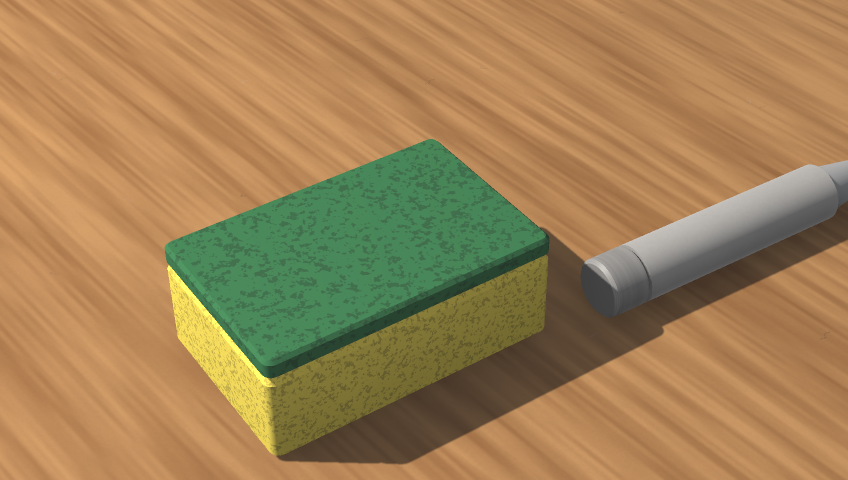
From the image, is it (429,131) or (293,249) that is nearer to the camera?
(293,249)

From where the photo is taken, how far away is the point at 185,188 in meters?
0.465

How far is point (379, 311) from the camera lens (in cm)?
36.9

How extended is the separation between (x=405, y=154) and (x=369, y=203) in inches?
0.95

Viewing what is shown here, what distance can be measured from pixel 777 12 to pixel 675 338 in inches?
7.20

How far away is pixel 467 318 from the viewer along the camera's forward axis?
38.9 centimetres

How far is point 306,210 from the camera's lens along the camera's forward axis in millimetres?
401

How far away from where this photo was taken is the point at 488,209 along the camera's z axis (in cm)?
40.1

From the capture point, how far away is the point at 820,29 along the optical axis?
535mm

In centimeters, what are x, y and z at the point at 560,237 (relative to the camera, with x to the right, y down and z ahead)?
(4.1, -0.1, 44.5)

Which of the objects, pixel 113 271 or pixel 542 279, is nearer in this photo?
pixel 542 279

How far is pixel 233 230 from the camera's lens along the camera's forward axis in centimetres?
39.4

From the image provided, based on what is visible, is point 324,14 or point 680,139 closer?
point 680,139

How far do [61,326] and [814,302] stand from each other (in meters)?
0.211

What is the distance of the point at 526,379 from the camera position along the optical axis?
39.9 centimetres

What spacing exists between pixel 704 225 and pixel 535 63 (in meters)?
0.120

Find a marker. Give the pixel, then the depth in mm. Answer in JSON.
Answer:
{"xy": [713, 238], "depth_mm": 421}

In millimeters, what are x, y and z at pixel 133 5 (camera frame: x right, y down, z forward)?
(-107, -86, 552)
